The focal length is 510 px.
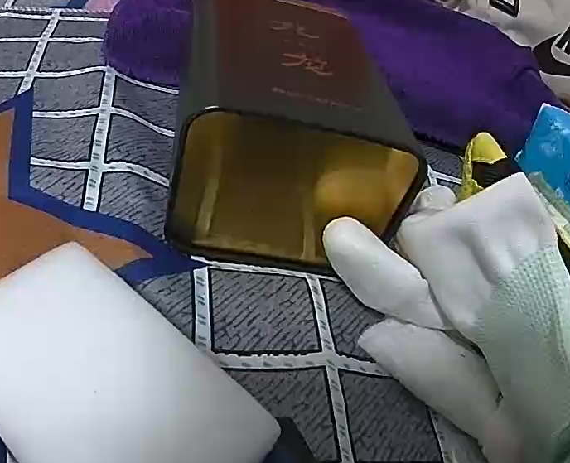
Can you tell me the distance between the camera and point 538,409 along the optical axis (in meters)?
0.134

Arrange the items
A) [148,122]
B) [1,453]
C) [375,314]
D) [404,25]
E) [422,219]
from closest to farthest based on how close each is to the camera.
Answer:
[1,453], [422,219], [375,314], [148,122], [404,25]

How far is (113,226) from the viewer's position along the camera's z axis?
17.5cm

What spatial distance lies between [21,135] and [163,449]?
0.526 ft

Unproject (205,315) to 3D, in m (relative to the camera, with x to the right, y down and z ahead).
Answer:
(-0.026, 0.028, 0.164)

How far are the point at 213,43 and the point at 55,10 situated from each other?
185 mm

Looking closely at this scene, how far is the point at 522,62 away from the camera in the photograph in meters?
0.423

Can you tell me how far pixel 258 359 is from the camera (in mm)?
158

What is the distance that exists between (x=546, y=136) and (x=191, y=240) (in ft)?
0.744

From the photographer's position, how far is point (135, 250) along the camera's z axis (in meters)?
0.171

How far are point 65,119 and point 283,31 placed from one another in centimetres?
10.3

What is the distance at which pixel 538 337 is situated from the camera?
13.1cm

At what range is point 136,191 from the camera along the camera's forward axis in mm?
190

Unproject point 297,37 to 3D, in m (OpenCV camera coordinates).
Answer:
(0.009, -0.076, 0.192)

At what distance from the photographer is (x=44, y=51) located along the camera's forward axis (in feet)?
0.815

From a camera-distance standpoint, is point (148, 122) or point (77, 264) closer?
point (77, 264)

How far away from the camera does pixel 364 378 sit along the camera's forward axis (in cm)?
16.7

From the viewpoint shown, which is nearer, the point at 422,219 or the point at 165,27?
the point at 422,219

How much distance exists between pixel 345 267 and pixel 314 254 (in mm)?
18

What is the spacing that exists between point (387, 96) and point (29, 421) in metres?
0.156

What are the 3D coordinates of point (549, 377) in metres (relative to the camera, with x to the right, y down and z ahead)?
(0.080, 0.037, 0.130)

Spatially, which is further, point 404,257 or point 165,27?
point 165,27

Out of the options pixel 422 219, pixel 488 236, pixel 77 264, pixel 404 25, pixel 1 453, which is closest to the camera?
pixel 1 453
